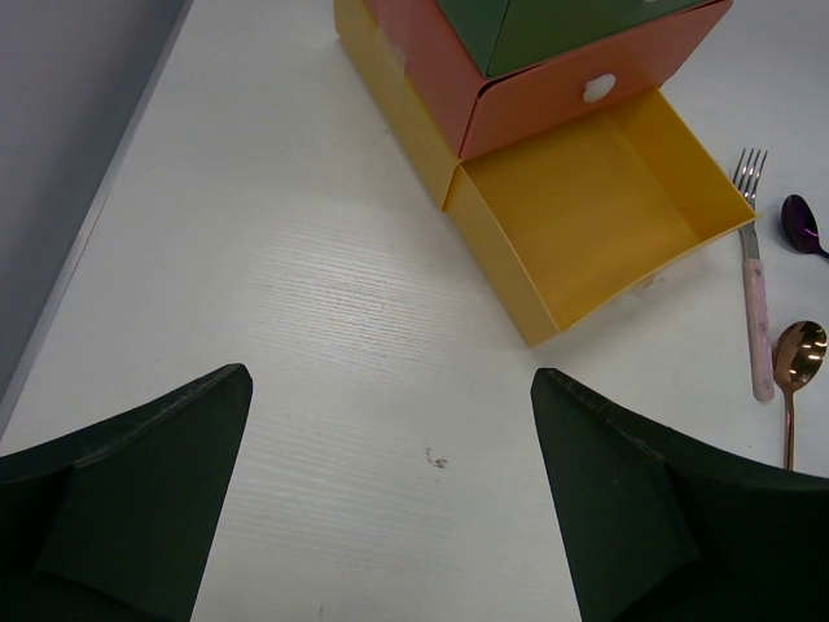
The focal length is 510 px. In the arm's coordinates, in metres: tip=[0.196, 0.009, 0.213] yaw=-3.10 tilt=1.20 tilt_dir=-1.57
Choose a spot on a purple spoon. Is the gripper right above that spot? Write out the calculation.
Purple spoon: pixel (798, 223)
Going straight down, the gripper lands at: (369, 438)
Gap right in the image ≈ 0.345 m
Gap up in the image ≈ 0.174 m
Image right, in the arm's axes = (cos(yaw), sin(yaw)) = (cos(-3.10), sin(-3.10)) = (-0.999, -0.042)
Image up, in the arm's axes = (-sin(yaw), cos(yaw)) = (0.042, -0.999)
Move = gap right * image right + gap up * image up = 0.345 * (-0.999, -0.042) + 0.174 * (0.042, -0.999) = (-0.337, -0.188) m
Target = tip + move = (0.196, 0.009) + (-0.337, -0.188) = (-0.141, -0.179) m
Distance to move = sqrt((-0.337)^2 + (-0.188)^2) = 0.386 m
Lined up (within 0.02 m)? 0.386 >= 0.02, so no
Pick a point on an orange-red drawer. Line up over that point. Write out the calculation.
Orange-red drawer: pixel (482, 115)
Going straight down, the gripper lands at: (369, 438)
Gap right in the image ≈ 0.056 m
Gap up in the image ≈ 0.171 m
Image right, in the arm's axes = (cos(yaw), sin(yaw)) = (cos(-3.10), sin(-3.10)) = (-0.999, -0.042)
Image up, in the arm's axes = (-sin(yaw), cos(yaw)) = (0.042, -0.999)
Move = gap right * image right + gap up * image up = 0.056 * (-0.999, -0.042) + 0.171 * (0.042, -0.999) = (-0.049, -0.173) m
Target = tip + move = (0.196, 0.009) + (-0.049, -0.173) = (0.147, -0.164) m
Distance to move = sqrt((-0.049)^2 + (-0.173)^2) = 0.180 m
Lined up already (within 0.02 m)? 0.180 >= 0.02, so no
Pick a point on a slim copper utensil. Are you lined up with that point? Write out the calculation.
Slim copper utensil: pixel (801, 344)
Going straight down, the gripper lands at: (369, 438)
Gap right in the image ≈ 0.319 m
Gap up in the image ≈ 0.071 m
Image right, in the arm's axes = (cos(yaw), sin(yaw)) = (cos(-3.10), sin(-3.10)) = (-0.999, -0.042)
Image up, in the arm's axes = (-sin(yaw), cos(yaw)) = (0.042, -0.999)
Move = gap right * image right + gap up * image up = 0.319 * (-0.999, -0.042) + 0.071 * (0.042, -0.999) = (-0.316, -0.084) m
Target = tip + move = (0.196, 0.009) + (-0.316, -0.084) = (-0.120, -0.075) m
Distance to move = sqrt((-0.316)^2 + (-0.084)^2) = 0.327 m
Lined up (within 0.02 m)? 0.327 >= 0.02, so no
